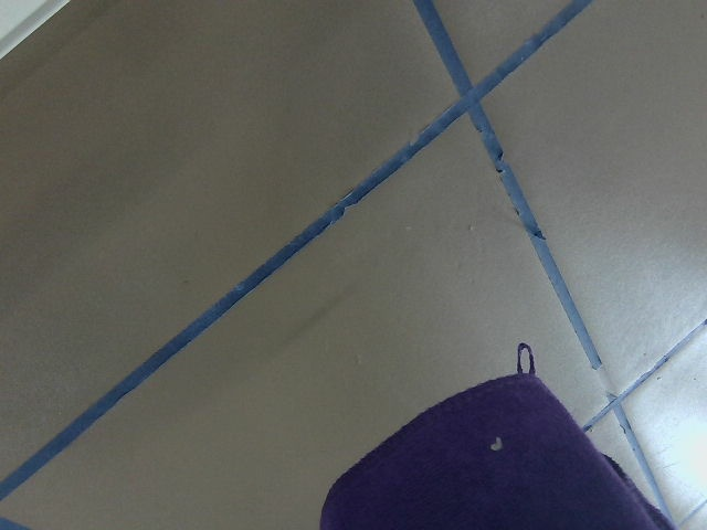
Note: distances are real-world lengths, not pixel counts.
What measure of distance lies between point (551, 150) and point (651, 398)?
0.367m

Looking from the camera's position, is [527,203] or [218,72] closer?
[218,72]

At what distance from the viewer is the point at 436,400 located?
43.4cm

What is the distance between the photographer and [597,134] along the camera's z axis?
377 mm

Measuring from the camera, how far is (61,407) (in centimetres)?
30.3

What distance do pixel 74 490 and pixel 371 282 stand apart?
0.775 ft

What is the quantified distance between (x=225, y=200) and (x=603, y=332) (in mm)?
381

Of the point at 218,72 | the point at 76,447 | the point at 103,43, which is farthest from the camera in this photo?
the point at 76,447

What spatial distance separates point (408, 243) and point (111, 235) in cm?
18.4

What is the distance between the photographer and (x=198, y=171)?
27.7 cm

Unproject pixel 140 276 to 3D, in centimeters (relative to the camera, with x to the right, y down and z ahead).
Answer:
(-12.0, 0.5, 28.8)

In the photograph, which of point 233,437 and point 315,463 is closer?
point 233,437

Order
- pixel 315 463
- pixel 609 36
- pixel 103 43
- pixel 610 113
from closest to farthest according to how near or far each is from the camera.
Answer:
pixel 103 43, pixel 609 36, pixel 610 113, pixel 315 463

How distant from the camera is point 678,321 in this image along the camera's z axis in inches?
20.93

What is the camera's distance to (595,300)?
1.514ft

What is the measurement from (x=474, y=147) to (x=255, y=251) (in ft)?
0.519

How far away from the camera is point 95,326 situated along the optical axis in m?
0.290

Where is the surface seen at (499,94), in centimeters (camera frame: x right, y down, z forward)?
(9.4, -11.2, 33.0)

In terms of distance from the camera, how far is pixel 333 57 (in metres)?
0.279

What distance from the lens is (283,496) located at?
1.346ft

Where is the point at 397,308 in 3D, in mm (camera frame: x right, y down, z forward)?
(31, 29, 374)

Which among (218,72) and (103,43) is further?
(218,72)

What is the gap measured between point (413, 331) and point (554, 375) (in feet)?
0.591
